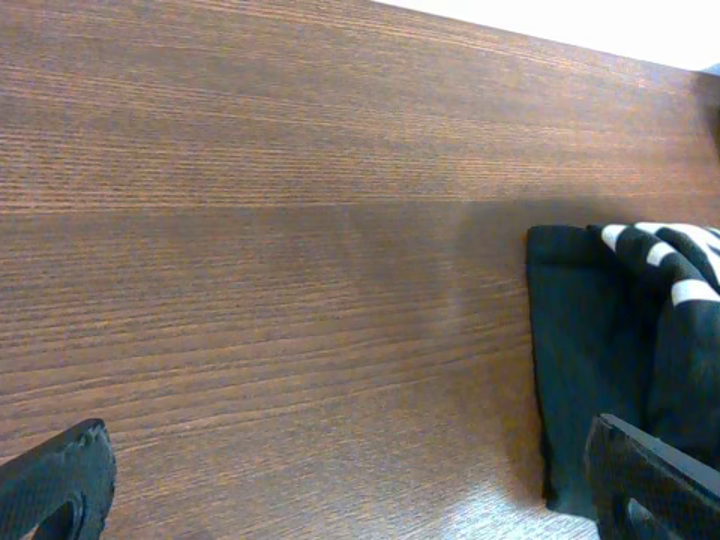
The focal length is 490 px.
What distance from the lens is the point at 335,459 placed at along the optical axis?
23.8 cm

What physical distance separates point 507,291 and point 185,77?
0.23 metres

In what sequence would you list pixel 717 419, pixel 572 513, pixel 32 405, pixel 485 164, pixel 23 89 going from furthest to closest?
pixel 485 164, pixel 572 513, pixel 717 419, pixel 23 89, pixel 32 405

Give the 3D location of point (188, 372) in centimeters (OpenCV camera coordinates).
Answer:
(-7.7, 4.6, 21.6)

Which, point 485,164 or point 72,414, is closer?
point 72,414

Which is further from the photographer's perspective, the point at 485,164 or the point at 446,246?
the point at 485,164

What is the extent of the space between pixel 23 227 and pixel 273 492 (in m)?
0.16

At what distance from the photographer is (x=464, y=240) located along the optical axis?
31.6 centimetres

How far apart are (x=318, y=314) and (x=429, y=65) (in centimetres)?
20.2

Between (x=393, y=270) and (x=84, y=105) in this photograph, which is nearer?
(x=84, y=105)

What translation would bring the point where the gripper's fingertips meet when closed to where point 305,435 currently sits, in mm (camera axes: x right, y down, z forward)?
(-24, 46, 139)

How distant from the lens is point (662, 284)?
0.964 ft

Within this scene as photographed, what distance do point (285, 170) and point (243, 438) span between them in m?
0.14

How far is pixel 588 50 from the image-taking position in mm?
451

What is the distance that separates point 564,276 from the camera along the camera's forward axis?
344mm

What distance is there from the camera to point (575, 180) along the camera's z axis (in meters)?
0.39

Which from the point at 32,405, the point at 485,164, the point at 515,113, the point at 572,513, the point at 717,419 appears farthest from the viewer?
the point at 515,113

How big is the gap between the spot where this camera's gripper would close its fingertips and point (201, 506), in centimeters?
14.4

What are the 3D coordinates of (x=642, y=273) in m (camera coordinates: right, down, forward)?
(0.177, 0.002, 0.306)

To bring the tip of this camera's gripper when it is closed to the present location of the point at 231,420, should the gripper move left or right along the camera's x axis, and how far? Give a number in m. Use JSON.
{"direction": "left", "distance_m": 0.056}

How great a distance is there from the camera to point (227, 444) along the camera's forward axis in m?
0.22

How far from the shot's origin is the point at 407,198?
0.30 m

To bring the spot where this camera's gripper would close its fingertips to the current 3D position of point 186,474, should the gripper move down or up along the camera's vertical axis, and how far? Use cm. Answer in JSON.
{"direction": "down", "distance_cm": 5.3}

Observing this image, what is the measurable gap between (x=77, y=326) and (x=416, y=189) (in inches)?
7.92

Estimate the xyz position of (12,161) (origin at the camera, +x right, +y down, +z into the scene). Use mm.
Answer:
(-149, -47, 205)

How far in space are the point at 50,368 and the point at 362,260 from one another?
15.7 cm

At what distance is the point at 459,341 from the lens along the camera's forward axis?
0.29m
